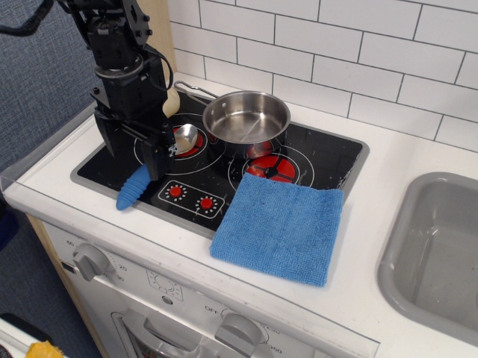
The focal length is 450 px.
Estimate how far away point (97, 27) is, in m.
0.338
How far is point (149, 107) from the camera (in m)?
0.396
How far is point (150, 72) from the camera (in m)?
0.379
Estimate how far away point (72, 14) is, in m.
0.330
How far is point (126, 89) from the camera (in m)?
0.367
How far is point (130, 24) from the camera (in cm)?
33.3
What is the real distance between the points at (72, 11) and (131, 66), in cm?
5.6
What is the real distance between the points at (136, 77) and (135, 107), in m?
0.026
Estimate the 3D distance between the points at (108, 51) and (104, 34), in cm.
1.4
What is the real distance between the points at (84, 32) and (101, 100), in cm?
7.6
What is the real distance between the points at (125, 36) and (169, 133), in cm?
8.2
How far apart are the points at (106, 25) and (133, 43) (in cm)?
2.4
